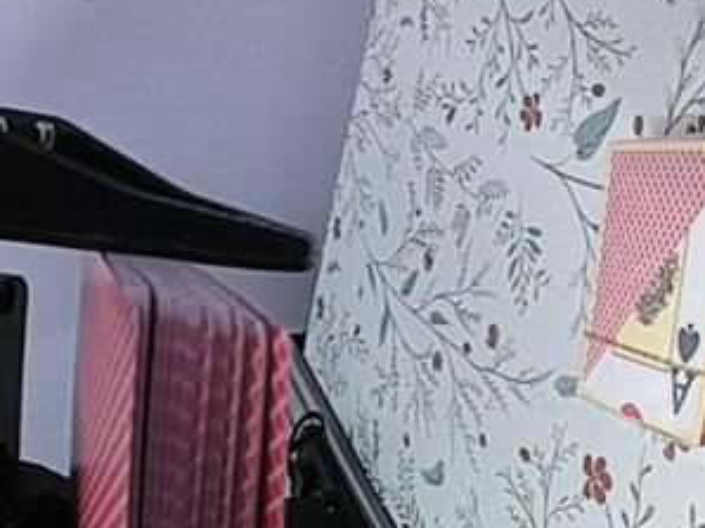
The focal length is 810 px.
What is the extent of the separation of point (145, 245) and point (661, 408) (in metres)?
0.171

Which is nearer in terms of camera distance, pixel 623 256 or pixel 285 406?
pixel 285 406

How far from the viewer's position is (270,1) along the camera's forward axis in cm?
59.4

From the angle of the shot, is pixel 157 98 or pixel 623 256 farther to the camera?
pixel 157 98

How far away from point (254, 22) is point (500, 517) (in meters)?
0.413

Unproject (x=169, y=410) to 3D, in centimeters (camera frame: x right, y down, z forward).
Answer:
(-2.2, 1.7, 9.3)

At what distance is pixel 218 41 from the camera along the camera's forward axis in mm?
595

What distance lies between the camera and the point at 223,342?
9.1 cm

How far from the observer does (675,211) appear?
0.235 metres

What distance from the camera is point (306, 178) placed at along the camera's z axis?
66.2 centimetres

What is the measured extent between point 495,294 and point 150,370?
293mm

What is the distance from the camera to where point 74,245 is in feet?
0.424

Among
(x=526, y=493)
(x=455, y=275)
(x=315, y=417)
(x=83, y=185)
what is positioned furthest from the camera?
(x=315, y=417)

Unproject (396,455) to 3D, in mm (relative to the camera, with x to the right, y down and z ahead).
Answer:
(25, 111, 460)

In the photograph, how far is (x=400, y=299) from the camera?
473mm

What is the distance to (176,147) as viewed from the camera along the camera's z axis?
24.38 inches

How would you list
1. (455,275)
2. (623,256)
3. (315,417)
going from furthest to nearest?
1. (315,417)
2. (455,275)
3. (623,256)

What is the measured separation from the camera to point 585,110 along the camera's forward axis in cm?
31.7

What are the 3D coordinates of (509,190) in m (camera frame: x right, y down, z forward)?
(0.072, -0.034, 0.367)

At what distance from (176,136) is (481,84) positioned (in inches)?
11.61

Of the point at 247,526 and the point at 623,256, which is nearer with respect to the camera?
the point at 247,526

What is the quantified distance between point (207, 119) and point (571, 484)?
1.384ft

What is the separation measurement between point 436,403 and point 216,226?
30.0cm
